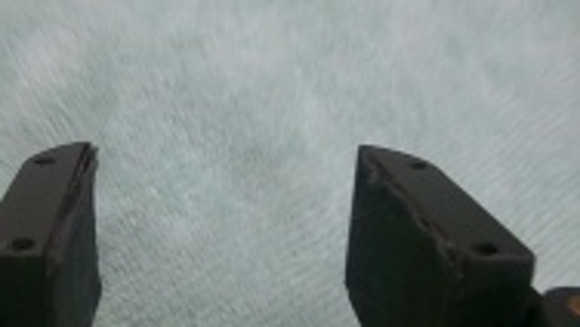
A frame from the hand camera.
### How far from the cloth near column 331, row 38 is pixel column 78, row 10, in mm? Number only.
61

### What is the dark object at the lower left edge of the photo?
It is one of the gripper's black fingers.

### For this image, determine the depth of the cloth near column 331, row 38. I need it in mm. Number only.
169

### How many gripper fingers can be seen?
There are two gripper fingers in view.

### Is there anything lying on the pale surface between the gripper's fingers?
No, nothing.

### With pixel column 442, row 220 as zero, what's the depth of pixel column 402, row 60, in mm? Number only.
91

